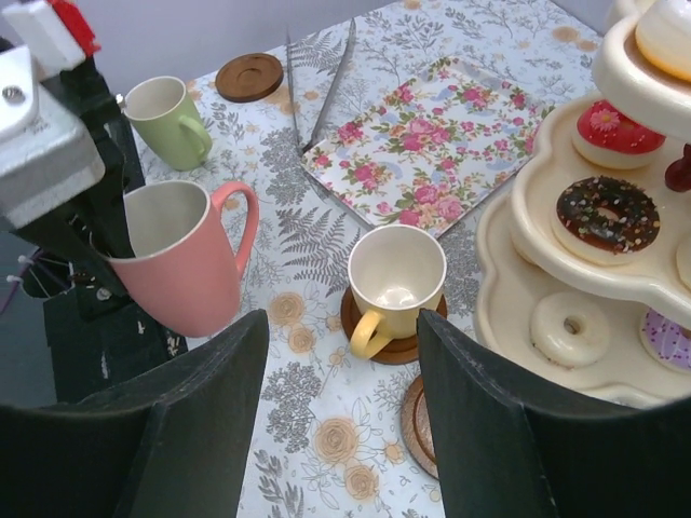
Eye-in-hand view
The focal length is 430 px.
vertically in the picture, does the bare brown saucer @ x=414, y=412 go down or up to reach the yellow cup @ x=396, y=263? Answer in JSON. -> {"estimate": "up"}
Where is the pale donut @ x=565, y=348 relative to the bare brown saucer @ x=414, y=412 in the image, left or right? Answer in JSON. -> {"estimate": "right"}
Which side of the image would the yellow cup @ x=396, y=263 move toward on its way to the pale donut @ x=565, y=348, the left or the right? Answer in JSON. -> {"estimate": "right"}
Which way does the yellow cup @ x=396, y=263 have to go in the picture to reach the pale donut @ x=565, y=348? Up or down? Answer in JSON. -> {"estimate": "down"}
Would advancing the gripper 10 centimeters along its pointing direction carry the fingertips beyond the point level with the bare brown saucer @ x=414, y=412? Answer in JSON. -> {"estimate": true}
